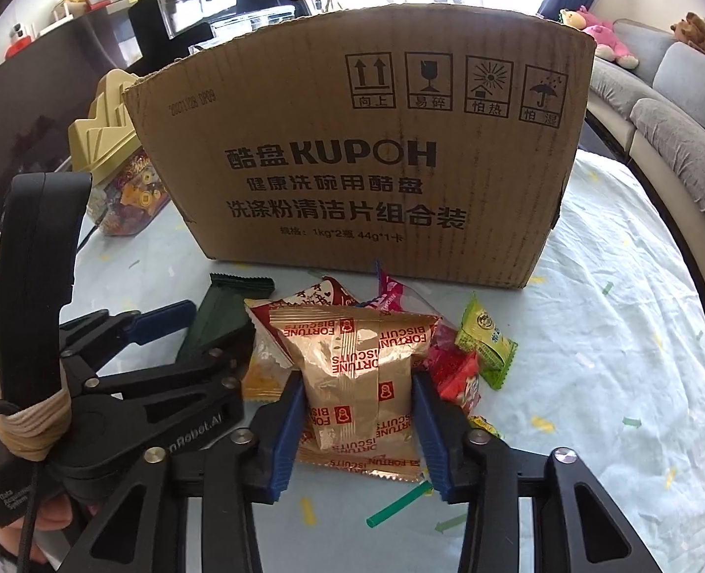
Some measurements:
Is it the gold biscuit packet at pixel <360, 376> or the worktop at pixel <602, 352> that's closer to the camera?

Pretty sure it's the gold biscuit packet.

Is it the surface at <383, 86> or the big cardboard box at pixel <355, 154> that's closer to the camera?

Pretty sure it's the surface at <383, 86>.

Is it the surface at <413, 130> or the surface at <475, 430> that's closer to the camera?

Pretty sure it's the surface at <475, 430>.

Is it the surface at <257, 158> or the surface at <201, 62> that's closer to the camera?

Pretty sure it's the surface at <201, 62>.

Determine the distance from the gold biscuit packet at pixel <360, 376> to the surface at <463, 389>. (in inches)

1.7 inches

